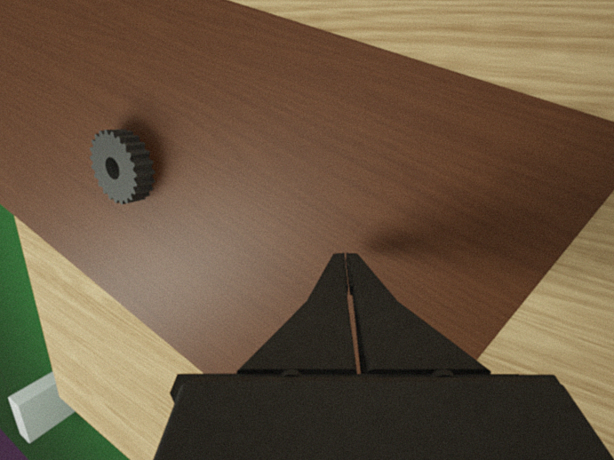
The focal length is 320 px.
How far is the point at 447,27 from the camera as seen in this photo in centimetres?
9.9

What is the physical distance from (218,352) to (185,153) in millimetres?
125

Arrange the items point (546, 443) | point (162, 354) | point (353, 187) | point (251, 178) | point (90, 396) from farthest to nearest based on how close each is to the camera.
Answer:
point (90, 396)
point (162, 354)
point (251, 178)
point (353, 187)
point (546, 443)

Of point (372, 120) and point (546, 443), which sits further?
point (372, 120)

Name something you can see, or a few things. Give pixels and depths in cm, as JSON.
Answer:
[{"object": "gear", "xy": [129, 164], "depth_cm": 17.7}]

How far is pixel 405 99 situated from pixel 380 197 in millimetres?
36

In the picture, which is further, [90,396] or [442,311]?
[90,396]

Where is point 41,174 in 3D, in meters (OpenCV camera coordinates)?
(-0.207, -0.043, 0.253)

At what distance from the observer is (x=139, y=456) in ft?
1.065

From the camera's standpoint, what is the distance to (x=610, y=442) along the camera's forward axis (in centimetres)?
11.1

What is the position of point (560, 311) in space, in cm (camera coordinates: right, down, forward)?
(8.4, 2.7, 10.6)

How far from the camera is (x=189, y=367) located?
23.0 centimetres

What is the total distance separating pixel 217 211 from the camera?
0.171 meters

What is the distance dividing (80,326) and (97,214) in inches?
5.45

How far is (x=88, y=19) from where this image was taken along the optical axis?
176 mm

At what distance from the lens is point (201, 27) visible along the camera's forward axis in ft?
0.466

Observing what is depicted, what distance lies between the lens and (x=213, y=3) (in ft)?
0.445

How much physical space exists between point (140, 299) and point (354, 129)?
0.200 meters
